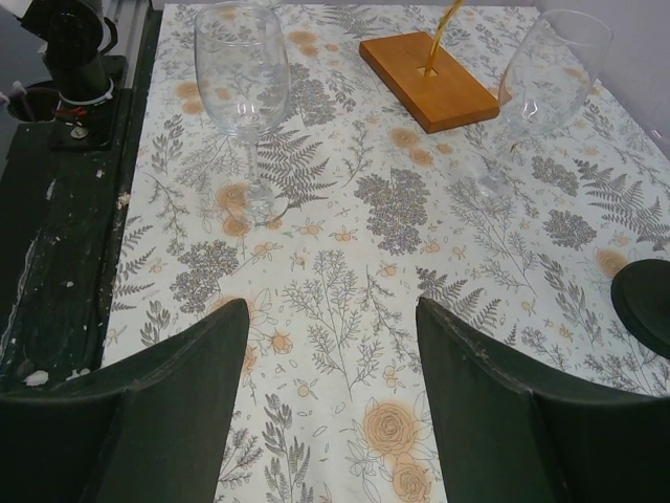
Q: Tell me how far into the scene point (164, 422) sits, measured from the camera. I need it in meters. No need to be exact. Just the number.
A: 0.08
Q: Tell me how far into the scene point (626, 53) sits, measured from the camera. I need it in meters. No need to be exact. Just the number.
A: 0.63
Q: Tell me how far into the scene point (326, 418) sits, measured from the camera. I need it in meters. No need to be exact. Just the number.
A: 0.34
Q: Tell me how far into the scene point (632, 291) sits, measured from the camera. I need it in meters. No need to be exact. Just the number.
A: 0.41
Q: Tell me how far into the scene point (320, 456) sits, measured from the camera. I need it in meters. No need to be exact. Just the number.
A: 0.32
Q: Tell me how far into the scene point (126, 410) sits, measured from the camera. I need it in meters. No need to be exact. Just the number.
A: 0.06
